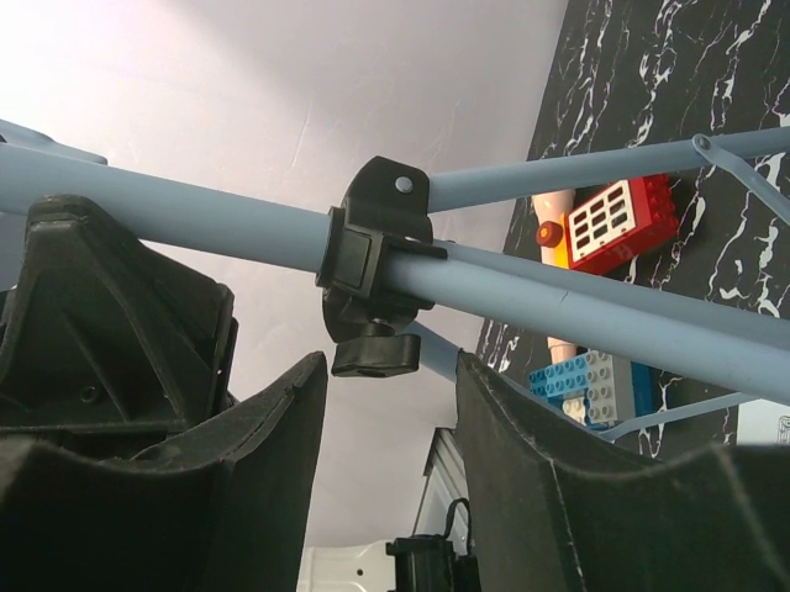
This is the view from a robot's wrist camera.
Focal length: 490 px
Which side of centre would the blue studded toy brick at pixel x=580, y=382 appear on in a copy of this photo wrongly mirrored left-to-right once, right or left? -> left
If this photo were rotated a quarter turn anticlockwise, which part would the light-blue perforated metal music stand at pixel x=556, y=302 end up in, top or bottom? -> top
To tow the light-blue perforated metal music stand at pixel x=556, y=302 closer to the centre of the photo, which side of it should the rope be tied to, left or right? -> left
